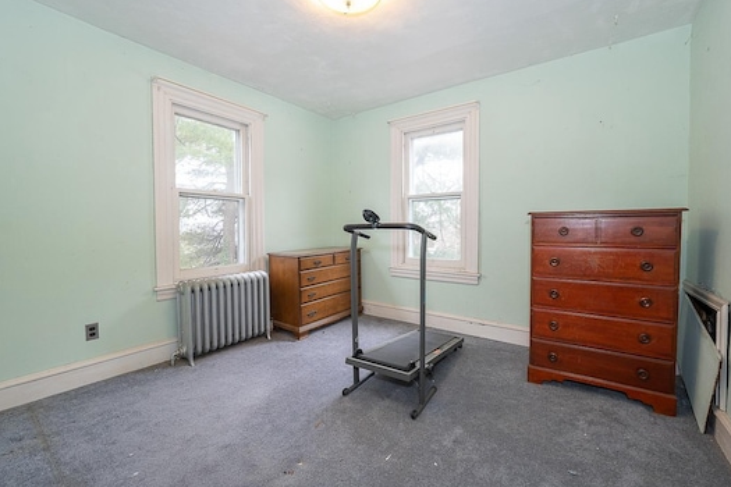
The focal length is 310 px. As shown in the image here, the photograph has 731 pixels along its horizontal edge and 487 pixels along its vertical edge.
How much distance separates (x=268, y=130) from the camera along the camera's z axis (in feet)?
11.6

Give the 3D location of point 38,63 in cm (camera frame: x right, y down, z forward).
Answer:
(-216, -119, 213)

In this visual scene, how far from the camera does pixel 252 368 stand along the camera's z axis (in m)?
2.57

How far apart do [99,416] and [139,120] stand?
2.14m

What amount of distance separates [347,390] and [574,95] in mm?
3024

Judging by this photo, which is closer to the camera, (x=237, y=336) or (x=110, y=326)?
(x=110, y=326)

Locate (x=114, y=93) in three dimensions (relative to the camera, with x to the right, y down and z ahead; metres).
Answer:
(-1.90, -1.14, 2.44)

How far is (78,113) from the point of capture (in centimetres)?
228

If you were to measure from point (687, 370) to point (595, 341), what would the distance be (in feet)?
2.37

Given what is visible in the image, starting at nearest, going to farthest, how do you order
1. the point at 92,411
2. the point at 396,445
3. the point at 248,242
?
the point at 396,445
the point at 92,411
the point at 248,242

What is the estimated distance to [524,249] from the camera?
9.52 feet

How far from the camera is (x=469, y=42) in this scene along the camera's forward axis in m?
2.48

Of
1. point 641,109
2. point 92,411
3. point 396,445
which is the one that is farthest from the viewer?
point 641,109

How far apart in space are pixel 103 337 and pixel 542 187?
3809mm

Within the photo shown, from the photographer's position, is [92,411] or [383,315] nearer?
[92,411]

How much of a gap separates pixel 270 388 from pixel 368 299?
1.98 meters

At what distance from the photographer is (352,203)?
4.11 metres

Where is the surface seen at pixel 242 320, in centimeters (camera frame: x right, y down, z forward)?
(-115, 73, 301)

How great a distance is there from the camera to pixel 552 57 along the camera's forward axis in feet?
8.79

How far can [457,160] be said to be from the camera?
3.33 meters

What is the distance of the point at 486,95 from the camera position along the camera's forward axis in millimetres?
3058

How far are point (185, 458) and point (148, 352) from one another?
1406 mm

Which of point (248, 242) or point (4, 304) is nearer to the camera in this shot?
point (4, 304)
